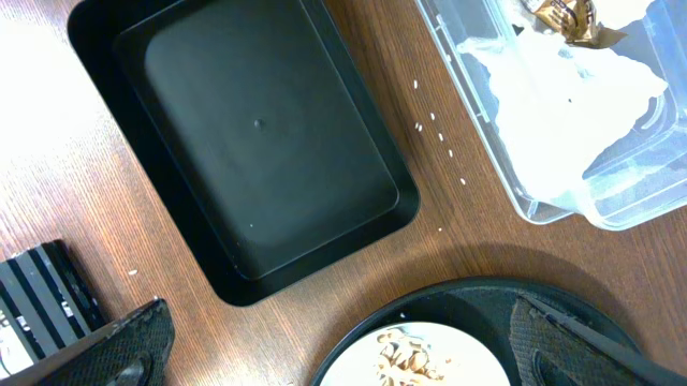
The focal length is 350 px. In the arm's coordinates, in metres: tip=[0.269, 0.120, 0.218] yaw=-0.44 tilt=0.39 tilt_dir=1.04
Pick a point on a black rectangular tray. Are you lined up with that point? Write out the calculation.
Black rectangular tray: pixel (225, 76)
Going straight down, the gripper lands at: (333, 214)
Offset right in the picture: about -0.097 m
Offset up in the picture: about 0.122 m
Picture right, in the arm's axes = (cos(yaw), sin(yaw)) = (cos(-0.44), sin(-0.44)) = (0.905, -0.426)
Picture up, in the arm's axes = (-sin(yaw), cos(yaw)) = (0.426, 0.905)
Move = offset right * picture right + offset up * picture up = -0.097 * (0.905, -0.426) + 0.122 * (0.426, 0.905) = (-0.036, 0.152) m
New position = tip + move = (0.269, 0.120) + (-0.036, 0.152) = (0.233, 0.272) m
Length of the move = sqrt((-0.036)^2 + 0.152^2) = 0.156 m
Lined up (within 0.02 m)? 0.156 >= 0.02, so no
